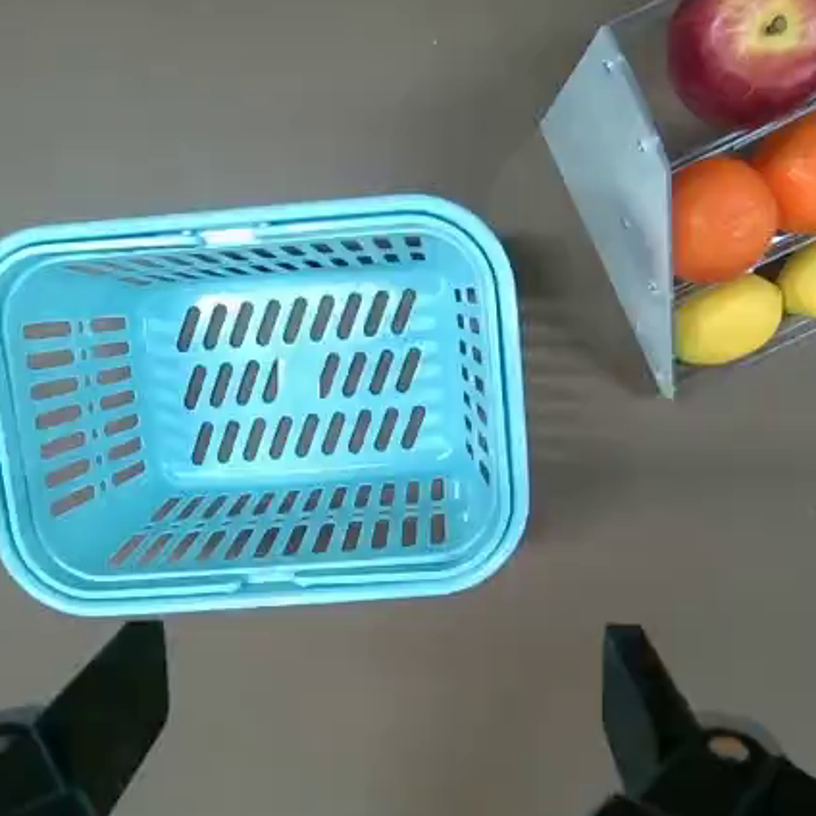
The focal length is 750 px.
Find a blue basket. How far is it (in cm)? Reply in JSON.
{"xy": [239, 407], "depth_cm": 61.2}
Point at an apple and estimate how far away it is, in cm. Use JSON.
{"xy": [761, 25], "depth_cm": 32.7}
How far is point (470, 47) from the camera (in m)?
0.572
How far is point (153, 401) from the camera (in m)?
0.609
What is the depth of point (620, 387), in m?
0.605
